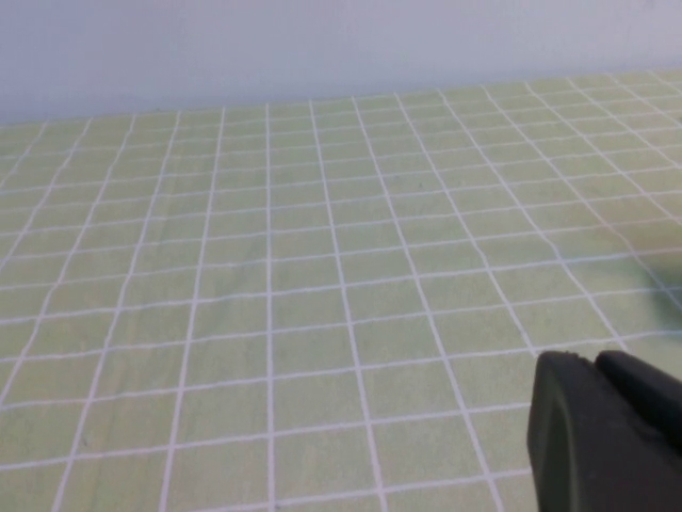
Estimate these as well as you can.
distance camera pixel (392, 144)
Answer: Maybe 66.4 cm.
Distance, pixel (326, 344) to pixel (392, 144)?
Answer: Somewhere around 31.8 cm.
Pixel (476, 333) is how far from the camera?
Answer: Estimated at 40.2 cm.
